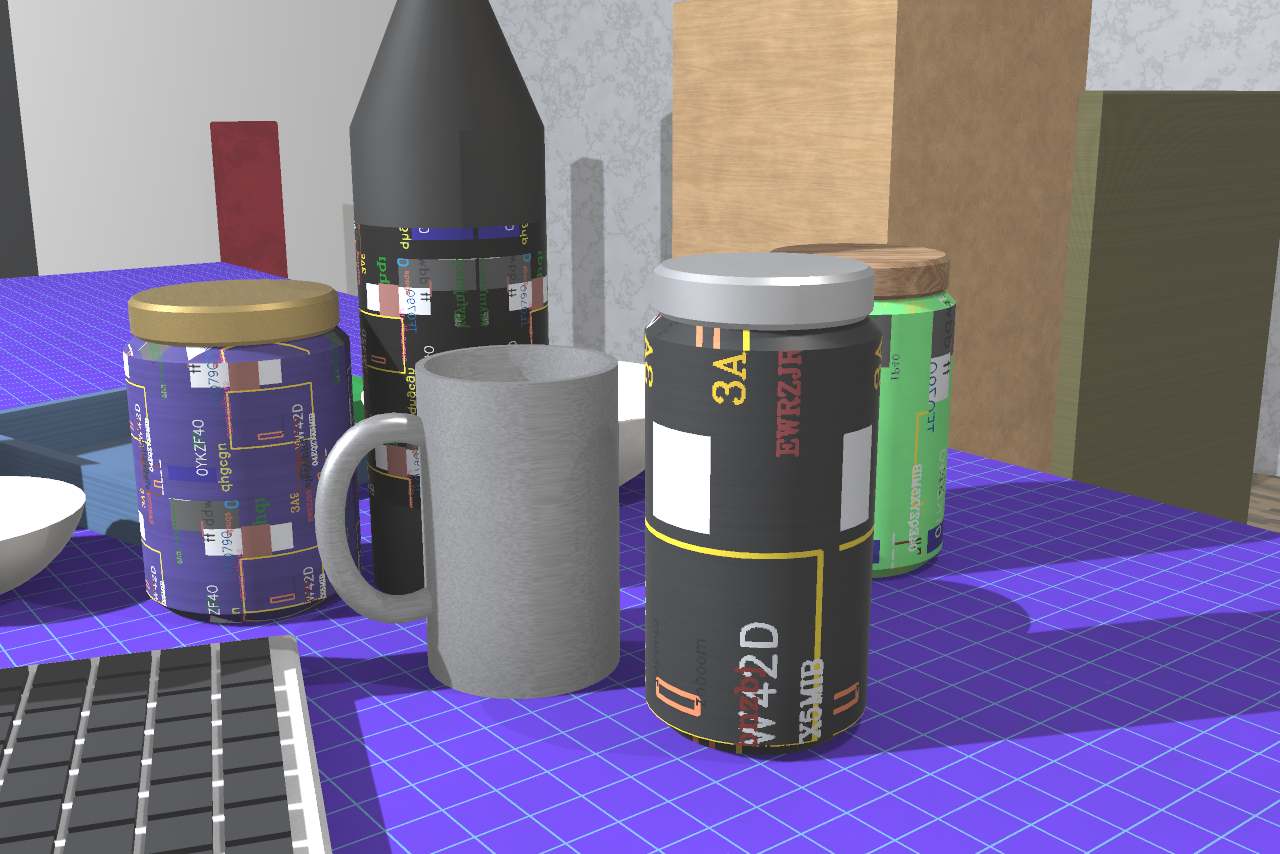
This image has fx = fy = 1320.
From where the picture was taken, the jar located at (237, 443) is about 0.49 m away.
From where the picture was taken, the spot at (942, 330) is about 0.54 m away.
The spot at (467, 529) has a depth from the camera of 0.43 m.
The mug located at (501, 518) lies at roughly 0.43 m from the camera.
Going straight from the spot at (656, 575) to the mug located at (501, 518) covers 0.06 m.
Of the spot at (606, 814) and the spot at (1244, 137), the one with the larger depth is the spot at (1244, 137).
